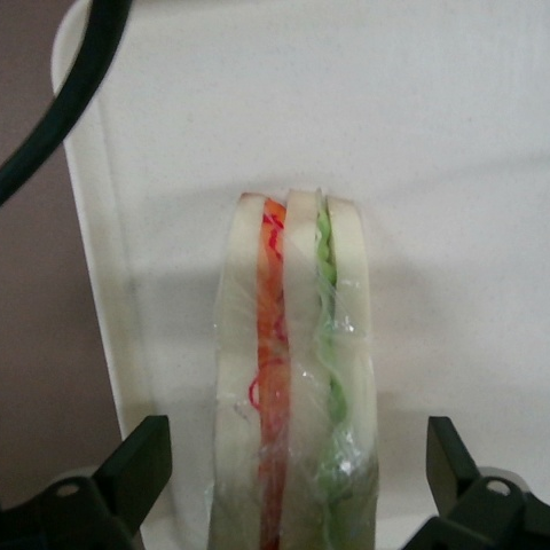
Input: how far r the fingers from the wrapped sandwich
In meters, please.
Output: approx. 0.04 m
Input: Range to the tray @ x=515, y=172? In meters, please.
Output: approx. 0.17 m
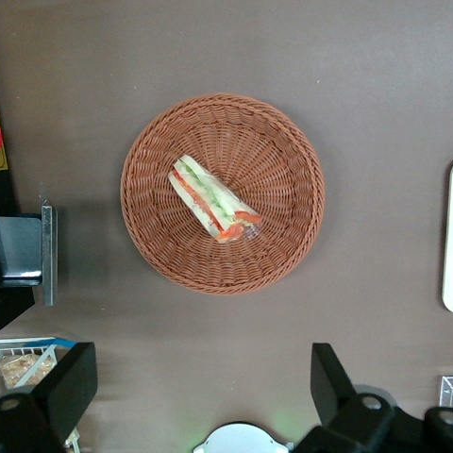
Input: how far r the fingers from the round reddish-brown basket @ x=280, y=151
In meters, please.
Output: approx. 0.42 m
Input: Range to the sandwich? In meters, please.
Output: approx. 0.48 m
